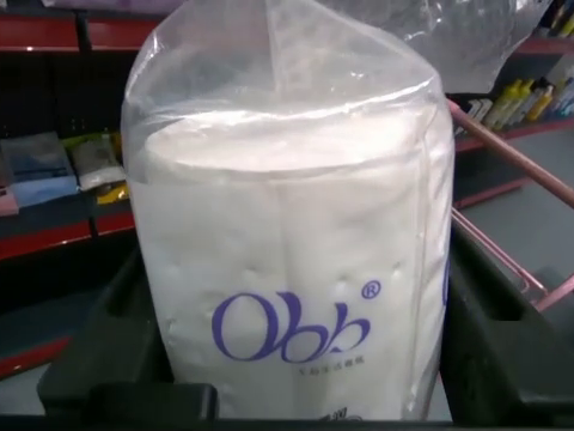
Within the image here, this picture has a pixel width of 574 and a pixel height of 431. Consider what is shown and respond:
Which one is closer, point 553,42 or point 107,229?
point 107,229

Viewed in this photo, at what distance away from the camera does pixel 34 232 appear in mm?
756

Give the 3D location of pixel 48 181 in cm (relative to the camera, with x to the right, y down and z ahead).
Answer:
(-49.9, -7.1, 78.1)

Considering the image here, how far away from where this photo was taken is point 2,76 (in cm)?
76.7

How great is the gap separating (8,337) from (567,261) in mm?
2667

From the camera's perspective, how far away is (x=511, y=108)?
5.215ft

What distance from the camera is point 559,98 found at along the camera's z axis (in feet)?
6.168

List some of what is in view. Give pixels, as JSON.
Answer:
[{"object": "toilet-paper pack", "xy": [287, 205]}]

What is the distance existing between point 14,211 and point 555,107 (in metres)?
2.240

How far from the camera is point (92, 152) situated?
877 millimetres

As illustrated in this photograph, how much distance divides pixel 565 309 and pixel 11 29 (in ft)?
7.881

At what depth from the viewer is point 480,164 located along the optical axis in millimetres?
2049

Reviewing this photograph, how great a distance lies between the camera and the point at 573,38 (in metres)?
1.400

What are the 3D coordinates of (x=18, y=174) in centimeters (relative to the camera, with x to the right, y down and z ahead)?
(-55.8, -8.6, 77.1)

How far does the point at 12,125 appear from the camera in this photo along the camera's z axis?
0.835 m

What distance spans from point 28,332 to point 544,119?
2.282 meters

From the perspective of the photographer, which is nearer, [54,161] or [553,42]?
[54,161]
